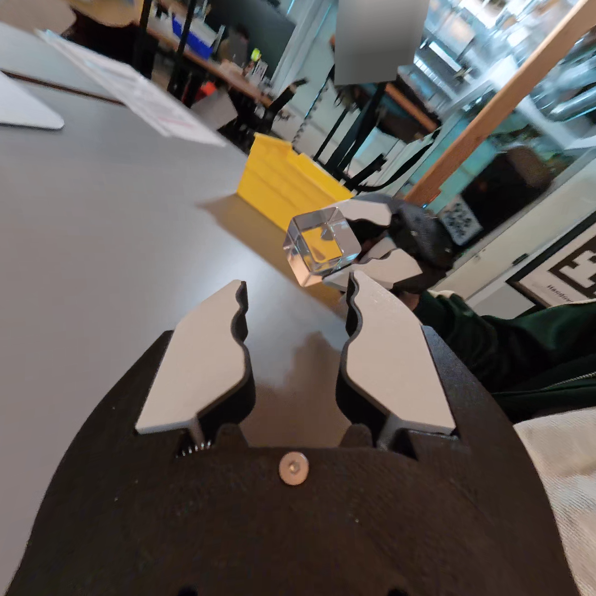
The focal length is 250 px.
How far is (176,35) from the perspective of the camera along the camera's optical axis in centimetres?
203.6

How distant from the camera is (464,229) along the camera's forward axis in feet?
0.75

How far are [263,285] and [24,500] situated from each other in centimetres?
23.7

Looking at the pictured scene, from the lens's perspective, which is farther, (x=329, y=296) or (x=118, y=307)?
(x=329, y=296)

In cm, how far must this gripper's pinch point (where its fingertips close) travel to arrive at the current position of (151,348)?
8.2

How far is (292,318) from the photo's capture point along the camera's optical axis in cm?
29.4

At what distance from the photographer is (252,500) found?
0.05 m

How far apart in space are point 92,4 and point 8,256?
0.822ft

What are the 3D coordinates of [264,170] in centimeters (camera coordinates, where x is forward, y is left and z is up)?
(41.8, 5.6, 21.3)

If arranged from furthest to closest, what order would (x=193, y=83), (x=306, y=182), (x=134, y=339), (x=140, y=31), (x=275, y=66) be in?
(x=275, y=66), (x=193, y=83), (x=140, y=31), (x=306, y=182), (x=134, y=339)

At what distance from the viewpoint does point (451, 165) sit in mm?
2395

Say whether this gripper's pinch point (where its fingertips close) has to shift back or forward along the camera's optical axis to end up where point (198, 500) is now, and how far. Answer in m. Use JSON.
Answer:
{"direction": "back", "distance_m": 0.098}

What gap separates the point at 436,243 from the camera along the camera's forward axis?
23.4 cm

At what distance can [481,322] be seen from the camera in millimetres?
359

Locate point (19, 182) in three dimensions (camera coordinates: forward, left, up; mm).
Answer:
(205, 229, 94)

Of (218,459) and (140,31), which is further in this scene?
(140,31)

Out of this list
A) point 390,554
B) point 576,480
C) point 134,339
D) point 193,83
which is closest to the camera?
point 390,554

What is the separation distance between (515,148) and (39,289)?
13.22 inches

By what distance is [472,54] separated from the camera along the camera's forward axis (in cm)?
364.4

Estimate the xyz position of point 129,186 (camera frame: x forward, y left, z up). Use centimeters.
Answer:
(28.8, 19.4, 12.8)

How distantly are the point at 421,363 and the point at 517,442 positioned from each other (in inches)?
1.05

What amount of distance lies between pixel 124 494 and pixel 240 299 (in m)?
0.08

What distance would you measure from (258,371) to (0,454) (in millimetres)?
142

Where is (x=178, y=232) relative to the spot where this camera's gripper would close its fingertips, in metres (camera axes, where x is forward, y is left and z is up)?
(0.138, 0.133, 0.065)

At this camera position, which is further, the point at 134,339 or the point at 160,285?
the point at 160,285

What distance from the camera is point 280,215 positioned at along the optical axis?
1.479 feet

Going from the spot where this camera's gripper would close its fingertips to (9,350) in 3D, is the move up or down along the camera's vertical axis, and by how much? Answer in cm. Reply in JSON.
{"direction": "down", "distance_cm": 3.7}
